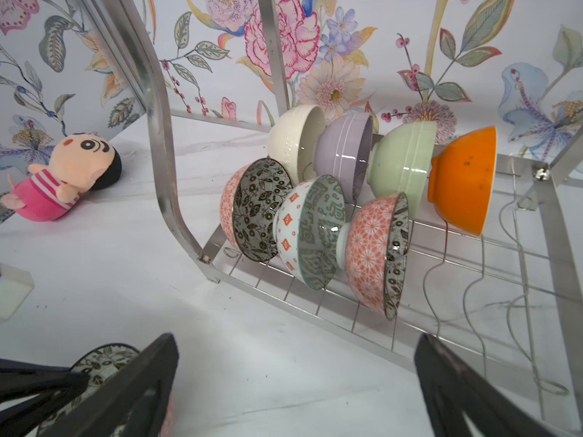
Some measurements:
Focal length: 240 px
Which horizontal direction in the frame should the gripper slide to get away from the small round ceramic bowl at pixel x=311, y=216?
left
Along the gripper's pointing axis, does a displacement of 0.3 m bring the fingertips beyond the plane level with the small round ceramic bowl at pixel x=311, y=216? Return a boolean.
true
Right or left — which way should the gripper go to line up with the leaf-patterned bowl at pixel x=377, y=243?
right
